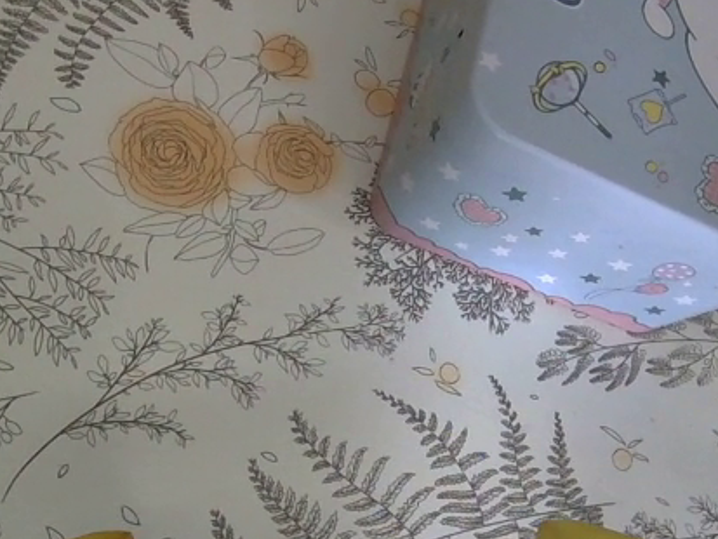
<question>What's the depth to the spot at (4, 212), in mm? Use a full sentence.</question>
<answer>The spot at (4, 212) is at a depth of 195 millimetres.</answer>
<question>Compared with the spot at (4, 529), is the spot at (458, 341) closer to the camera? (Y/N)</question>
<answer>N</answer>
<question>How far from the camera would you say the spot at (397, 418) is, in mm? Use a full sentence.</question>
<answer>The camera depth at the spot at (397, 418) is 218 millimetres.</answer>
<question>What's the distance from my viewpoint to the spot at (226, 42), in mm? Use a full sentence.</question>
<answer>The image puts the spot at (226, 42) at a depth of 240 millimetres.</answer>
